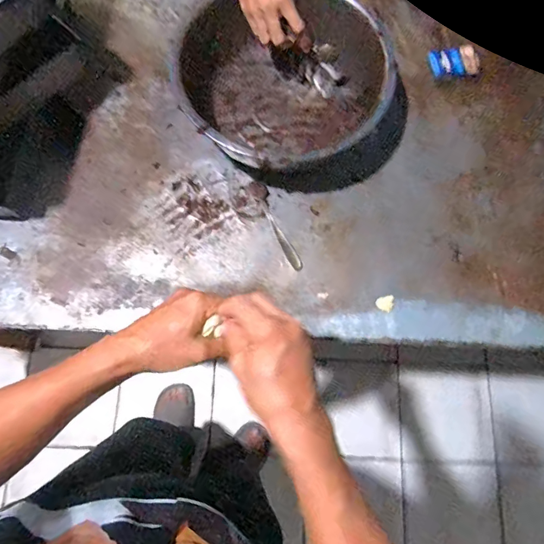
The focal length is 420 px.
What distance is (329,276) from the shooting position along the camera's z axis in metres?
0.683

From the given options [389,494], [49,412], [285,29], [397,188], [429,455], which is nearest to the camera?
[49,412]

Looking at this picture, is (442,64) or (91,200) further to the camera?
(442,64)

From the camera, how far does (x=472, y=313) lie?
0.673 m

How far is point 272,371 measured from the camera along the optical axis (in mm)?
356

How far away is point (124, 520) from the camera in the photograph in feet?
1.097

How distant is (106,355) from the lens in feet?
1.258

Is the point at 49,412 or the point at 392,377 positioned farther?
the point at 392,377

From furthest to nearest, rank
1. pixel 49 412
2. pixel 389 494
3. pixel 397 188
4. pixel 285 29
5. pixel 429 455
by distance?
pixel 429 455
pixel 389 494
pixel 397 188
pixel 285 29
pixel 49 412

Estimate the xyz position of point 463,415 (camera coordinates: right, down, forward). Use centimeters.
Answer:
(62.2, 46.4, 135.8)

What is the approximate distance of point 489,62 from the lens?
76.9 cm

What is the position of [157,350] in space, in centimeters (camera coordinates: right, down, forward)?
(-10.8, 7.4, 39.4)

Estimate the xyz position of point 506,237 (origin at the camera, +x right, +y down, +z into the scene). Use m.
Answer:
(0.403, -0.059, 0.719)

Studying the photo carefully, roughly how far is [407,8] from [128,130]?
0.570m

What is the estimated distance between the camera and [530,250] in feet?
2.337

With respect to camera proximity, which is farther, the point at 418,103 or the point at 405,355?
the point at 405,355

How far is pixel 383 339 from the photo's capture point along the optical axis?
66.8 cm

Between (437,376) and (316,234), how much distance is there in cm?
89.6

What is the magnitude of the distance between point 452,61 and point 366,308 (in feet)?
1.629

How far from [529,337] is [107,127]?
2.576 ft

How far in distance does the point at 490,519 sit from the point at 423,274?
3.192 feet

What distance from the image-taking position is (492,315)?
673mm

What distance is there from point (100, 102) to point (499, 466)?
1.435m
